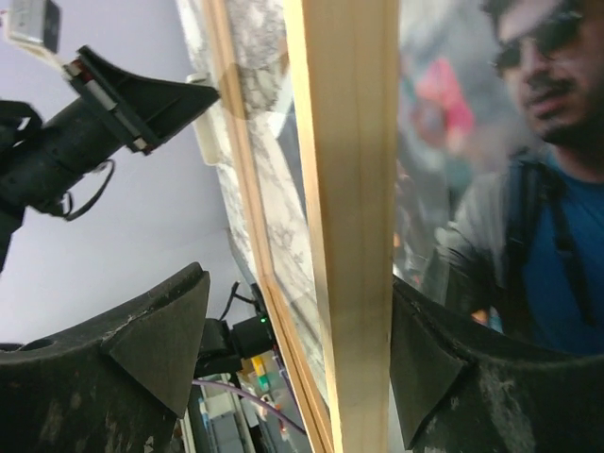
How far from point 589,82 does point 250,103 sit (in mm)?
315

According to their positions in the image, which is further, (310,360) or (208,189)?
(208,189)

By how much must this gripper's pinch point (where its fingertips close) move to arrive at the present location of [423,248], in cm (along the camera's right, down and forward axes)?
(5.8, -1.1, 1.3)

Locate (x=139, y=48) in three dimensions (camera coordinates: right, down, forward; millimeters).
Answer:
(-279, -304, 617)

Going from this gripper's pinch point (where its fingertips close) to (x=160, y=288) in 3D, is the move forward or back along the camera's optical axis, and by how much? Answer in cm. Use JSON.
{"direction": "back", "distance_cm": 3.1}

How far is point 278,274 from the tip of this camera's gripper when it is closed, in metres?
0.329

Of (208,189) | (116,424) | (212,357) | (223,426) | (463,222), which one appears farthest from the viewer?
(223,426)

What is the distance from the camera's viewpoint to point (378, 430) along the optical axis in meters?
0.136

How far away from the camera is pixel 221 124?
1.744ft

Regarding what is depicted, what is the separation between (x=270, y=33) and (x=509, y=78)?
8.04 inches

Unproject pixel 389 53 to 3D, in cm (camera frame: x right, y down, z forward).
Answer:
(1.8, -3.7, 7.7)

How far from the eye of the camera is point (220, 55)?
395mm

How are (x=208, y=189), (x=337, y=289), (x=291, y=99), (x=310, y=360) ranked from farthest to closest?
(x=208, y=189) > (x=310, y=360) > (x=291, y=99) > (x=337, y=289)

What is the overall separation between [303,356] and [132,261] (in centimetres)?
50.1

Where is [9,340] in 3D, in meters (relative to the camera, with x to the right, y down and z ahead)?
(-0.606, 0.228, 0.751)

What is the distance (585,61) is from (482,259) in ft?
0.225

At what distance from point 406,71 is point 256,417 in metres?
2.294

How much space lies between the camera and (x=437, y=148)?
13.5 cm

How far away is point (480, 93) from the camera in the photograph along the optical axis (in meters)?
0.110

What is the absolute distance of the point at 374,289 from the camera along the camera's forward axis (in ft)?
0.340

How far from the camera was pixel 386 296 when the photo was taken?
106 millimetres

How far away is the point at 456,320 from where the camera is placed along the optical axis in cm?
9.1

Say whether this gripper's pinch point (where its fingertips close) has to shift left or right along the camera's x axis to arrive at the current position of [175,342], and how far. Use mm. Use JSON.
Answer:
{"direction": "left", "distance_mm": 33}

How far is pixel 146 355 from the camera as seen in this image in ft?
0.299

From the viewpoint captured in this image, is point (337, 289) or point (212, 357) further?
point (212, 357)

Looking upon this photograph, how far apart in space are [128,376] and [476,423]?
71 millimetres

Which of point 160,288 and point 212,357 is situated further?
point 212,357
